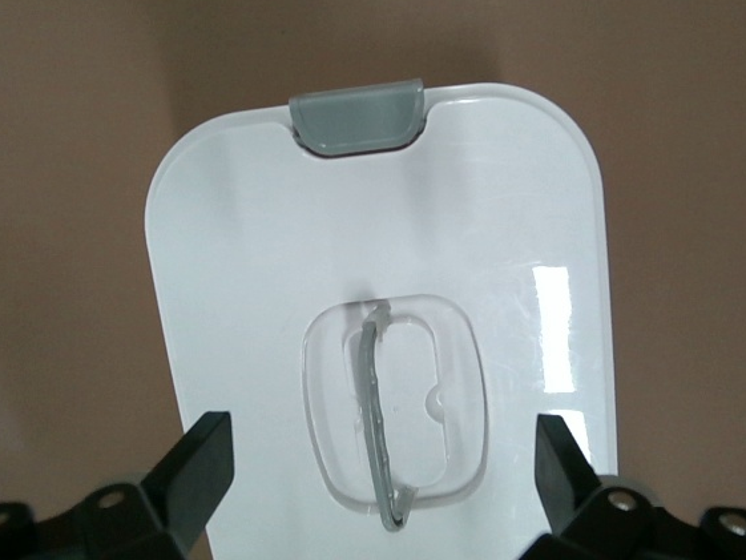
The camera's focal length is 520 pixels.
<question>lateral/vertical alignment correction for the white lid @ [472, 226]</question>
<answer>3.9 centimetres to the right / 6.3 centimetres up</answer>
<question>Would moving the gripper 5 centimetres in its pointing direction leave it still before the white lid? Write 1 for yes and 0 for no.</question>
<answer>1</answer>
